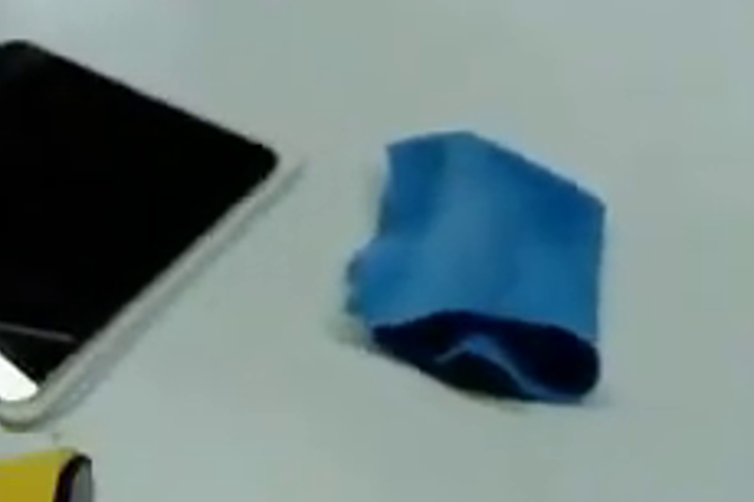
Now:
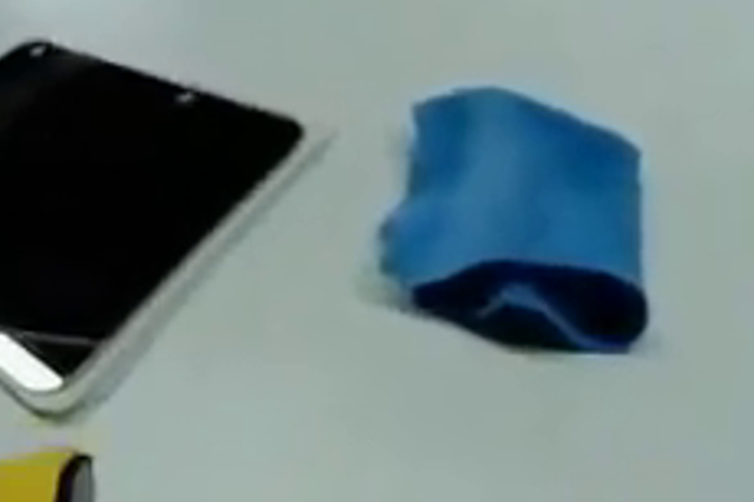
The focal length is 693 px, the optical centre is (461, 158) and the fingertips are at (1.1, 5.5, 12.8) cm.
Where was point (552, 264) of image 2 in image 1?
[511, 318]
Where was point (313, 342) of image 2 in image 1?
[278, 374]
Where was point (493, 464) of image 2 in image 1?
out of view
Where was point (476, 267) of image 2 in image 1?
[438, 315]
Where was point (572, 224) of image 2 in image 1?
[534, 278]
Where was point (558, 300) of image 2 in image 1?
[516, 352]
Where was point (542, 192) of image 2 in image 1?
[509, 244]
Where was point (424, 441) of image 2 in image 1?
[384, 479]
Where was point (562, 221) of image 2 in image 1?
[525, 275]
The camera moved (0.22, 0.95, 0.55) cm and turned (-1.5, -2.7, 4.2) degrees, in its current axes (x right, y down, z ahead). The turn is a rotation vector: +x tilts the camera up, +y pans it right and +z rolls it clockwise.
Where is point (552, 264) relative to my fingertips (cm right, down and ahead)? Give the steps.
Match in image 1: (511, 318)
Lens distortion: too large to triangulate
Depth: about 19.9 cm
Right of the camera = (x - centre x) * depth / focal length = (552 - 461) * 19.9 / 693 = 2.6 cm
Down from the camera = (y - centre y) * depth / focal length = (264 - 158) * 19.9 / 693 = 3.0 cm
Offset = (right, down, depth) - fingertips = (2.6, 3.0, 19.9) - (1.1, 5.5, 12.8) = (1.5, -2.5, 7.1) cm
Between the fingers? no
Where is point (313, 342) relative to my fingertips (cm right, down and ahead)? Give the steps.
Match in image 1: (278, 374)
Lens distortion: too large to triangulate
Depth: about 20.8 cm
Right of the camera: about -4.7 cm
Down from the camera: about 5.8 cm
Offset = (right, down, depth) - fingertips = (-4.7, 5.8, 20.8) - (1.1, 5.5, 12.8) = (-5.8, 0.3, 8.0) cm
Between the fingers? no
